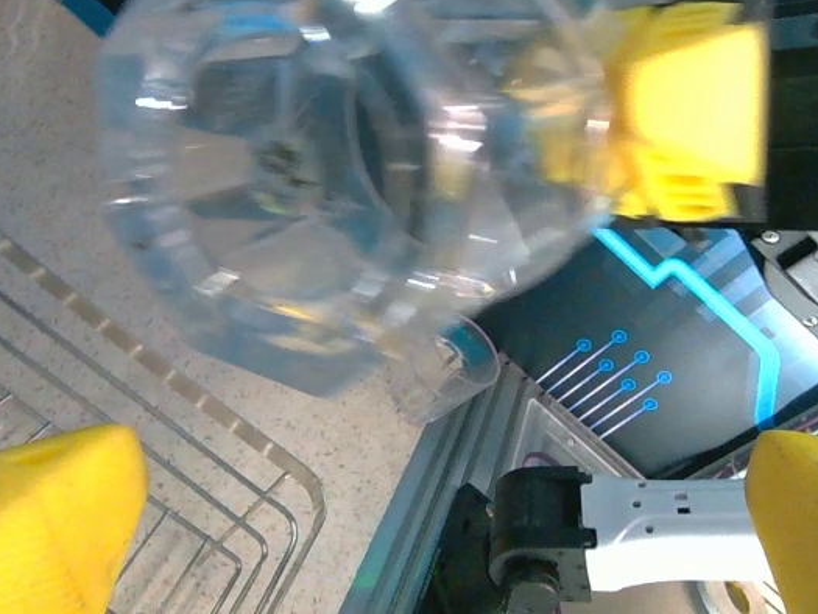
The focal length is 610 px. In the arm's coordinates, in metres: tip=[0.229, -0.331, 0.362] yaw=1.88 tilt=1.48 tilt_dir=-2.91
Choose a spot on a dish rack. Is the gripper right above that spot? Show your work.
Dish rack: at (35, 363)
Spot straight below the gripper: below the picture
Error right in the picture ≈ -0.090 m
Error up in the picture ≈ 0.230 m
Picture right, in the arm's axes = (cos(yaw), sin(yaw)) = (cos(1.88), sin(1.88)) = (-0.304, 0.953)
Picture up, in the arm's axes = (-sin(yaw), cos(yaw)) = (-0.953, -0.304)
Move = error right * picture right + error up * picture up = -0.090 * (-0.304, 0.953) + 0.230 * (-0.953, -0.304) = (-0.192, -0.156) m
New position = tip + move = (0.229, -0.331) + (-0.192, -0.156) = (0.037, -0.487) m
Length of the move = sqrt((-0.192)^2 + (-0.156)^2) = 0.247 m
Lined up (within 0.02 m)? 0.247 >= 0.02, so no
